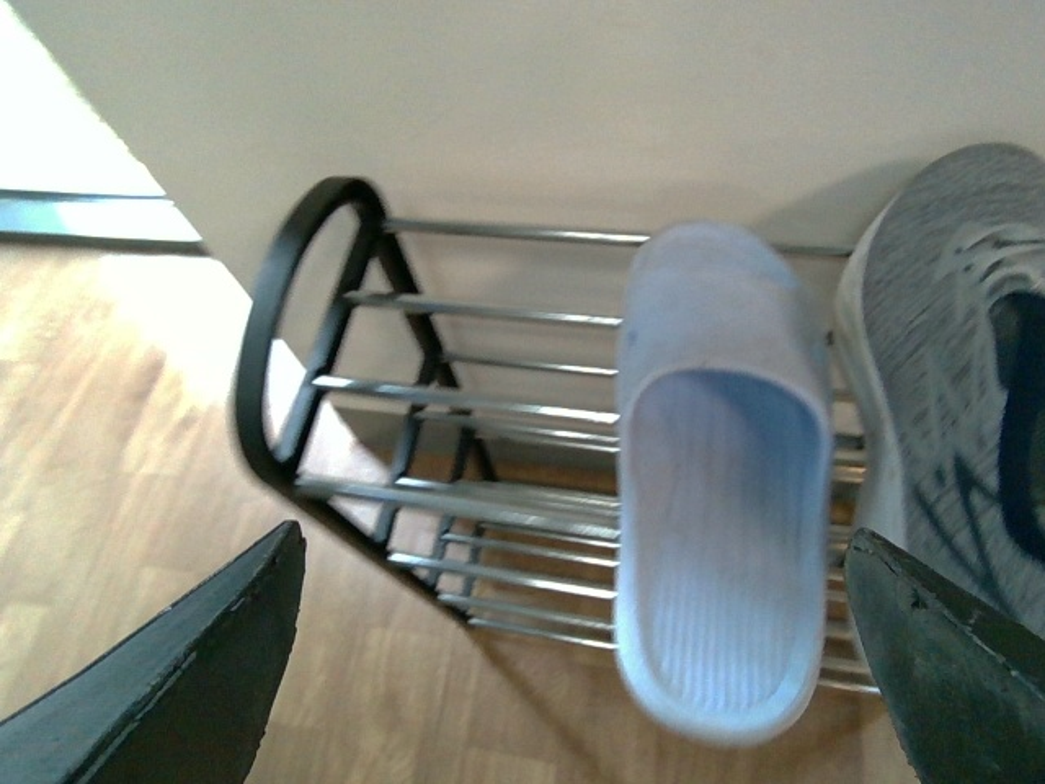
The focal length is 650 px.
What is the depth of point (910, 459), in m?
0.253
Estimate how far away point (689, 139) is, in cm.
32.7
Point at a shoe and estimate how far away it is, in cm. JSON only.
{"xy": [720, 494], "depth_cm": 26.2}
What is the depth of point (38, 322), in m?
1.121
